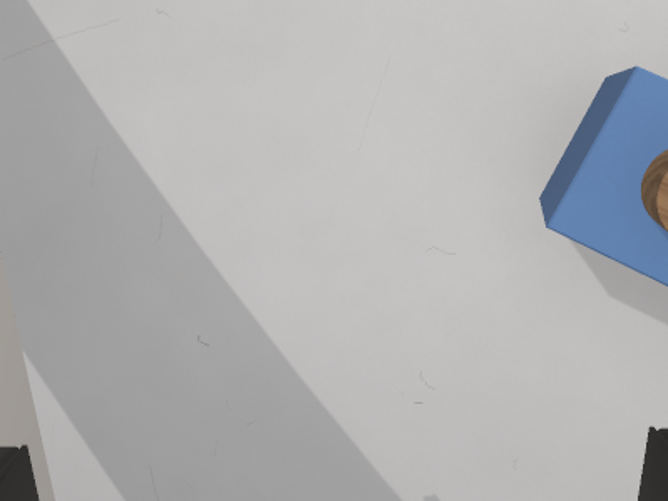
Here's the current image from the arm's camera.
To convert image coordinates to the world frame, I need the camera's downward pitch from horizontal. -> roughly 70°
